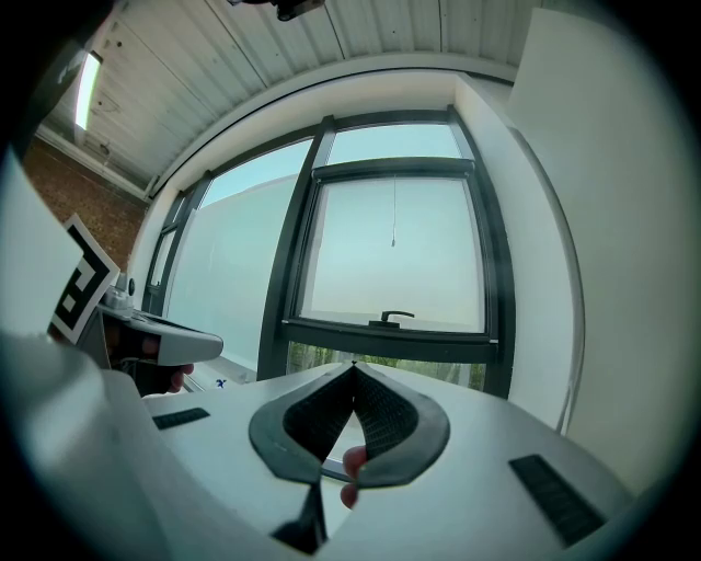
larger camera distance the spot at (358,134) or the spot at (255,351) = The spot at (358,134).
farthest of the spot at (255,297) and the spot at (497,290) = The spot at (255,297).
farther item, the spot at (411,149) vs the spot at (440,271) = The spot at (411,149).
